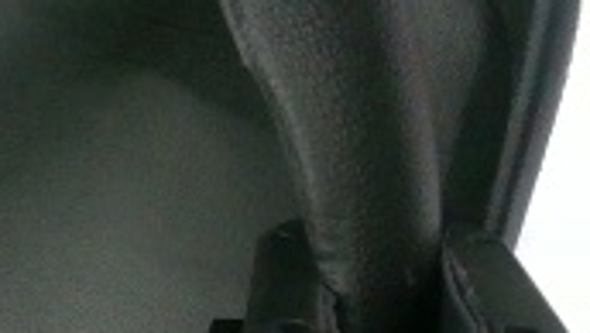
<question>The strap at (382, 231) is less than 6 cm from camera, true? Write 1 for yes and 0 for no.</question>
<answer>0</answer>
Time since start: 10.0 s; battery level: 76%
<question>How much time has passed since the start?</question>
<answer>10.0 s have passed since the start.</answer>
<question>Figure out whether pixel (447, 272) or pixel (574, 187) is nearer the camera.</question>
<answer>pixel (447, 272)</answer>
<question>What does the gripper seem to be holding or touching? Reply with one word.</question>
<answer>Strap</answer>
<question>distance from camera to pixel (512, 283)?</question>
<answer>approx. 8.3 cm</answer>
<question>Estimate the real-world distance between pixel (512, 283) and the strap at (382, 231).</question>
<answer>approx. 1.6 cm</answer>
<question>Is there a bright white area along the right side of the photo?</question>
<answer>Yes, there is.</answer>
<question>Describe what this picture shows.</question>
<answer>A blurry close-up shows a dark, textured strap-like piece between dark gripper fingers, with a dark grey surface behind it and a bright white area on the right.</answer>
